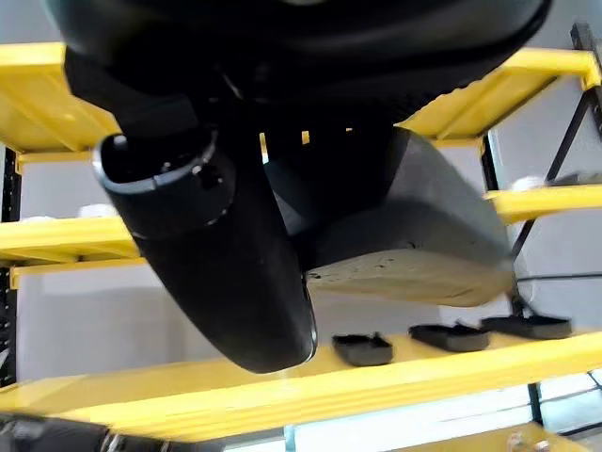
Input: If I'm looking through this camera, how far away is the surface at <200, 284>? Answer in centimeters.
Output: 7.0
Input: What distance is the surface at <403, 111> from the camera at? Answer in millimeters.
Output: 72
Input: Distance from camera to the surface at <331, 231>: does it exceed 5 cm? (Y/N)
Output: Y
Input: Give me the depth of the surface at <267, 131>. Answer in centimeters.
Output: 9.5
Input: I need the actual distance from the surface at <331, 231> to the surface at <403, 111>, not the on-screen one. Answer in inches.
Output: 1.8
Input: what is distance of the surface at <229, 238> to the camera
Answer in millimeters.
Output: 65
